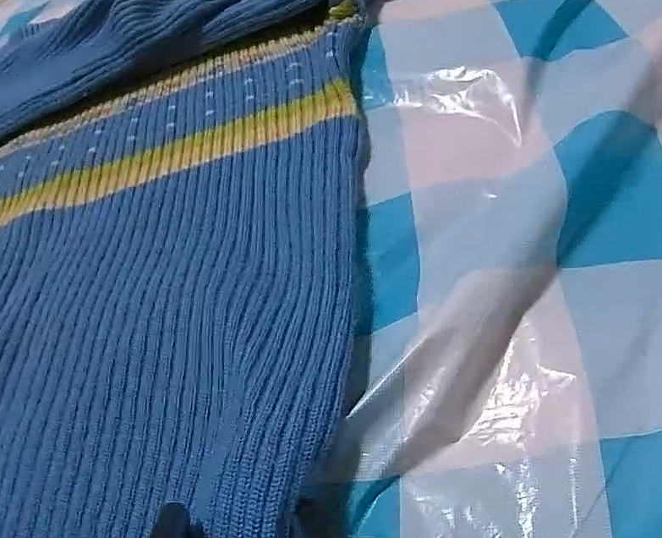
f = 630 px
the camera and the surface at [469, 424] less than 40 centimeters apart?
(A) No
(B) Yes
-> B
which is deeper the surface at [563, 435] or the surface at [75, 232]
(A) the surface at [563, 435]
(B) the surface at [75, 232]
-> B
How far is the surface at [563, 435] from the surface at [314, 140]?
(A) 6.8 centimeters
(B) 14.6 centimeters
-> B
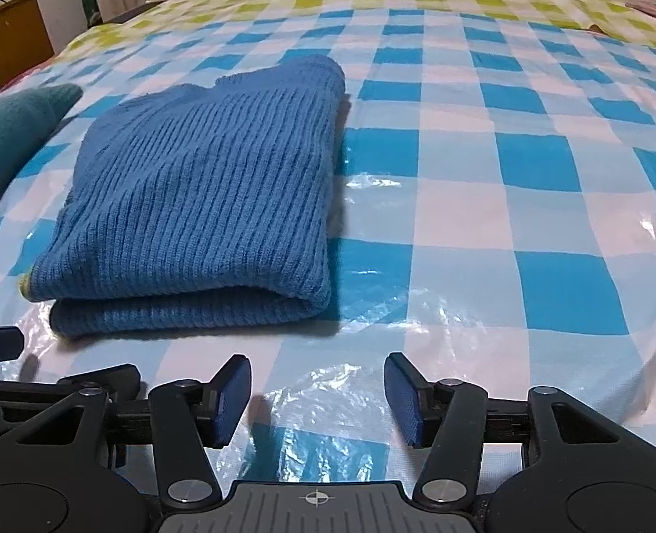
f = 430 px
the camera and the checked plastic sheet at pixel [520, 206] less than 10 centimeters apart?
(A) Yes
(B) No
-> B
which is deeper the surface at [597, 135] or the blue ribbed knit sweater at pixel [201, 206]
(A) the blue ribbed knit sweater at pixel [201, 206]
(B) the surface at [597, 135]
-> B
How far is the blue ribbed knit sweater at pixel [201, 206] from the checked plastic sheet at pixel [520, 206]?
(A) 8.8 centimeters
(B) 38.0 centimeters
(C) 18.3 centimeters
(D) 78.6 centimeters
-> C
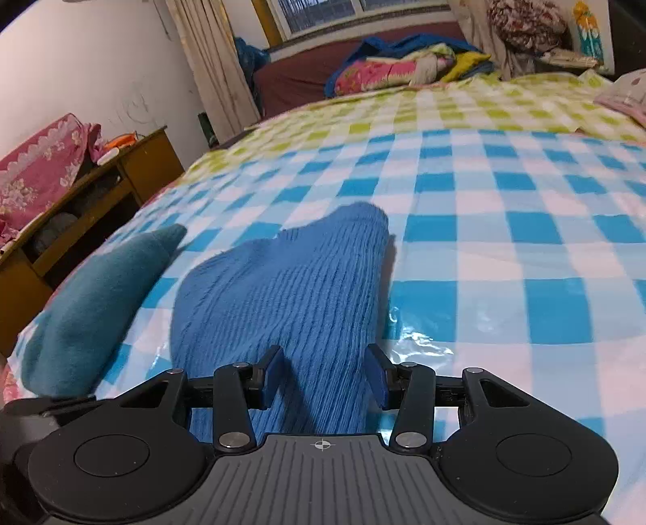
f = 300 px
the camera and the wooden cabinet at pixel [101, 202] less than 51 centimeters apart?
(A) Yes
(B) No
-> B
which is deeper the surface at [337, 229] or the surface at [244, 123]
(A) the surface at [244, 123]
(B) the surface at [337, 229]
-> A
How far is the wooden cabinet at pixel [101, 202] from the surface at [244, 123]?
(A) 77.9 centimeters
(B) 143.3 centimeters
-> B
